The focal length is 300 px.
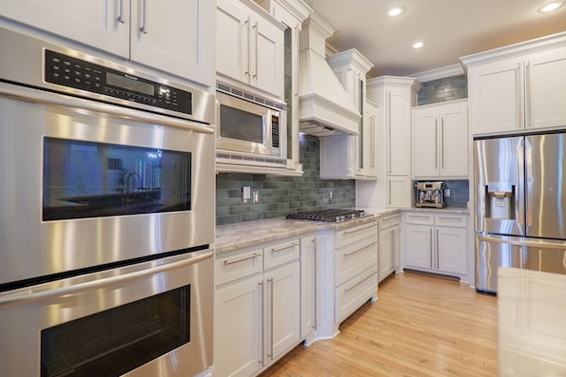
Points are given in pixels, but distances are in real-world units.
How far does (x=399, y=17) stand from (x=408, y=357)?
3.14 m

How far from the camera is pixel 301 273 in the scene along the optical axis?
2144 mm

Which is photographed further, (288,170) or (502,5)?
(502,5)

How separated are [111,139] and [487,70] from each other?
4041 millimetres

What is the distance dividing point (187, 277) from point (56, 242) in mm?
492

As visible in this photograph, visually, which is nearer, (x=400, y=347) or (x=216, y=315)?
(x=216, y=315)

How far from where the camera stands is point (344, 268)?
254 cm

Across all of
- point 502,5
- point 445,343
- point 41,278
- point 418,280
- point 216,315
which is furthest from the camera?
point 418,280

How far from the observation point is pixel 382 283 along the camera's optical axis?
3.75 metres

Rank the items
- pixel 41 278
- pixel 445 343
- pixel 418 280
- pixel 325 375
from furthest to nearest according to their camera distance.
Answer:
1. pixel 418 280
2. pixel 445 343
3. pixel 325 375
4. pixel 41 278

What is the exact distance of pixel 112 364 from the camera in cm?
102

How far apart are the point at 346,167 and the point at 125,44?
8.95 feet

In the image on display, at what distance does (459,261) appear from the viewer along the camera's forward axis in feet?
12.4

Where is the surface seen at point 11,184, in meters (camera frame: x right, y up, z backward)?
(-0.71, 0.01, -0.78)

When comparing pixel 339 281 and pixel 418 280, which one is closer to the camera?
pixel 339 281

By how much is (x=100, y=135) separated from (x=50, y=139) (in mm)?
127

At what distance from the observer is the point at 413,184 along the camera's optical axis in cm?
442

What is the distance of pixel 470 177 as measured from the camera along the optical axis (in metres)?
3.51

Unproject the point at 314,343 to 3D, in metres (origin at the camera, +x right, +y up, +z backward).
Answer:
(0.25, -1.21, -2.33)

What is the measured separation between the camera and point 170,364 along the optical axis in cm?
118

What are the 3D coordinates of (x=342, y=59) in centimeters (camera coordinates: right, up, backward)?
(70, 150, -340)

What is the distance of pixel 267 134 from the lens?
2.13 m

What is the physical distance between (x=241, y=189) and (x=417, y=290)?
2516mm
